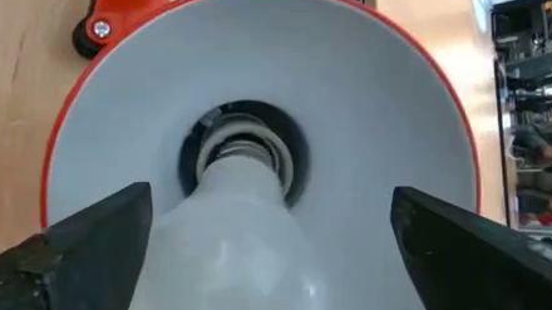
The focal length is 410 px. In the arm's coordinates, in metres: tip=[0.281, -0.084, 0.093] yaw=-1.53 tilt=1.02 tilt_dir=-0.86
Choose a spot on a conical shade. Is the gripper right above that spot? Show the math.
Conical shade: at (336, 113)
Where the gripper would land: (70, 209)
Error right in the image ≈ 0.044 m
Error up in the image ≈ 0.035 m
Image right, in the arm's axes = (cos(yaw), sin(yaw)) = (cos(-1.53), sin(-1.53)) = (0.041, -0.999)
Image up, in the arm's axes = (-sin(yaw), cos(yaw)) = (0.999, 0.041)
Move = error right × image right + error up × image up = 0.044 × (0.041, -0.999) + 0.035 × (0.999, 0.041) = (0.037, -0.043) m
Target = tip + move = (0.281, -0.084) + (0.037, -0.043) = (0.318, -0.127) m
Distance to move = √(0.037² + (-0.043)²) = 0.057 m
Lined up (within 0.02 m)? 0.057 ≥ 0.02, so no
